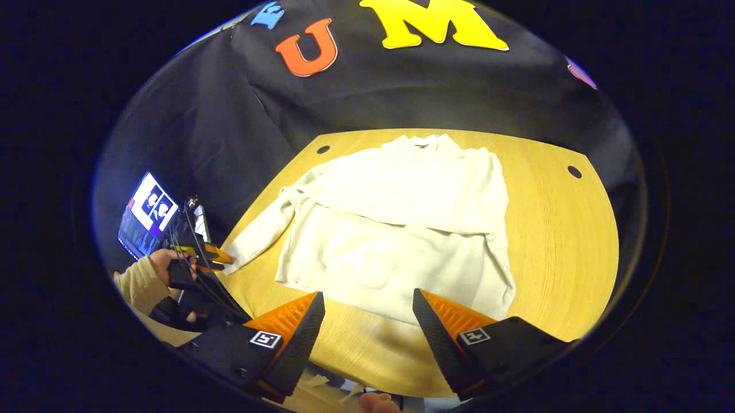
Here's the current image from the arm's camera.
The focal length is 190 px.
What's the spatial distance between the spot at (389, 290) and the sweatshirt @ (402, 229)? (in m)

Best guess: 0.119 m.

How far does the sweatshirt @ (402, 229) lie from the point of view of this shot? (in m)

I'd estimate 0.312 m.

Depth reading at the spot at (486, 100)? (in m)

That's 0.366 m.

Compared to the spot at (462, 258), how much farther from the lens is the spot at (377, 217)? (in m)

About 0.101 m.

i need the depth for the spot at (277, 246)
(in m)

It's 0.404 m away.

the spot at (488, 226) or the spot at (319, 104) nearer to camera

The spot at (488, 226) is closer to the camera.

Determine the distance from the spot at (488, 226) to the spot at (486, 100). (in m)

It comes to 0.447 m.

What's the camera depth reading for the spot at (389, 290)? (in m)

Roughly 0.252 m.

